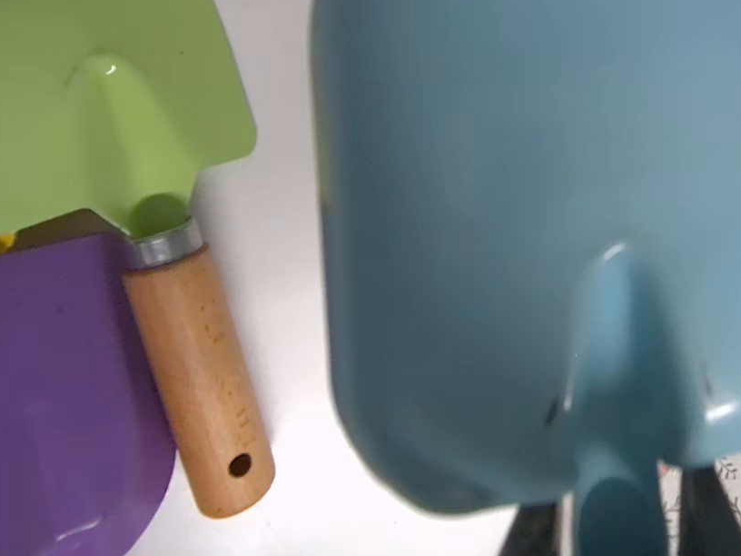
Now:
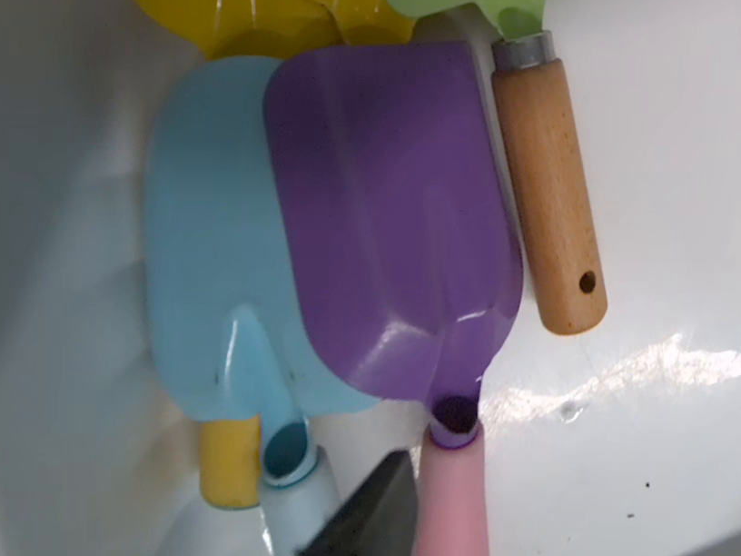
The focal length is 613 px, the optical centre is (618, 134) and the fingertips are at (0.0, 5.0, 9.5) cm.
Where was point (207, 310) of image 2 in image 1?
out of view
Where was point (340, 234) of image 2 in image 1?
out of view
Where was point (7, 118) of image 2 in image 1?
out of view
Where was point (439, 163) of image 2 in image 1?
[38, 382]
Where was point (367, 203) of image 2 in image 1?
out of view
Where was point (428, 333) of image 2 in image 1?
out of view
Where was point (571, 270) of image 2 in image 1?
[218, 457]
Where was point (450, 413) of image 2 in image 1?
out of view
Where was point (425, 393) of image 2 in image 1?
out of view
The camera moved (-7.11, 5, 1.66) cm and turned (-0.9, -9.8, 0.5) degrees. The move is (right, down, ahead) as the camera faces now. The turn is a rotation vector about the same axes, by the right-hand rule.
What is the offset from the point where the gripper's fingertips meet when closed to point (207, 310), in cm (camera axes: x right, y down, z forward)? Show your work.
Match in image 1: out of view, so can't triangulate
Depth by eye ≈ 15.1 cm
Right of the camera ≈ -10.2 cm
Down from the camera ≈ 4.1 cm
Offset = (right, down, depth) - fingertips = (-10.2, 4.1, 15.1) - (0.0, 5.0, 9.5) = (-10.2, -0.9, 5.6) cm
Between the fingers? no
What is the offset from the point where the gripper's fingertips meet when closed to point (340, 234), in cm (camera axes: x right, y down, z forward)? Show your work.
Match in image 1: out of view, so can't triangulate
Depth by eye ≈ 14.9 cm
Right of the camera = (x - centre x) * depth / focal length = (340 - 618) * 14.9 / 613 = -6.8 cm
Down from the camera = (y - centre y) * depth / focal length = (234 - 134) * 14.9 / 613 = 2.4 cm
Offset = (right, down, depth) - fingertips = (-6.8, 2.4, 14.9) - (0.0, 5.0, 9.5) = (-6.8, -2.6, 5.4) cm
Between the fingers? no
